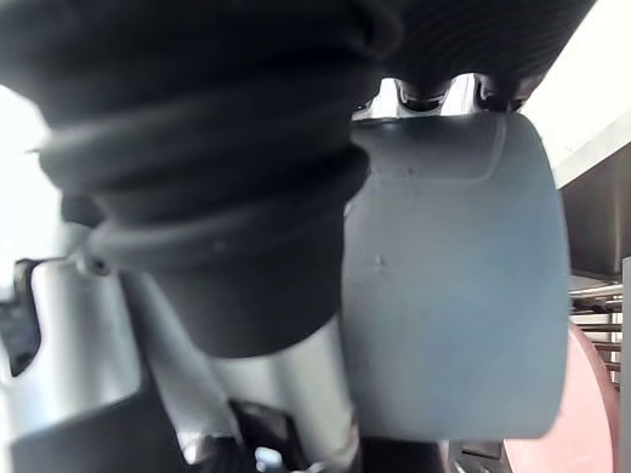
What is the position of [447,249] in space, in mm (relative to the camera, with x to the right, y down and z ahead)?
(34, 3, 93)

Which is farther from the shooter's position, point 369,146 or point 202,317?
point 369,146

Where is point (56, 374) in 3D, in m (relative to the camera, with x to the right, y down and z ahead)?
(-0.053, 0.028, 0.077)

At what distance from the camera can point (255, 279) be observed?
0.216 ft

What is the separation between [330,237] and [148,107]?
0.037 m

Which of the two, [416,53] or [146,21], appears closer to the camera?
[146,21]

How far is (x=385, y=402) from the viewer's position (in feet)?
0.304

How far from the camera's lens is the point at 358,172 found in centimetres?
6.7

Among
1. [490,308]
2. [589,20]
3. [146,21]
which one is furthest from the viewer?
[589,20]

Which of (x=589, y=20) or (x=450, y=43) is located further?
(x=589, y=20)

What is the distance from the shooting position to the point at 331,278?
0.075m

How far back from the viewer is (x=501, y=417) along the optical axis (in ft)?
0.320

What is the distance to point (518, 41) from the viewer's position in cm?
7.1

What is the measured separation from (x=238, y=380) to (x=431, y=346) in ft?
0.158

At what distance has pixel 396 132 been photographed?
10.4 cm

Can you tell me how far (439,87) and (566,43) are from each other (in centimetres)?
2.7

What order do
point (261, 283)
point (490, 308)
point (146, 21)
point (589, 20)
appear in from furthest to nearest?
1. point (589, 20)
2. point (490, 308)
3. point (261, 283)
4. point (146, 21)

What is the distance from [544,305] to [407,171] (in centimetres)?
5.0

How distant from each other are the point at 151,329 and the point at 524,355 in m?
0.092

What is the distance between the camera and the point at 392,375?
0.304 feet

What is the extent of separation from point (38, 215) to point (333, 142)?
0.066m

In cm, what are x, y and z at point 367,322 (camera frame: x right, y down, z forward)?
(1.3, 2.2, 9.3)

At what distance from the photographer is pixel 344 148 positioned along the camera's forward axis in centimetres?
6.5
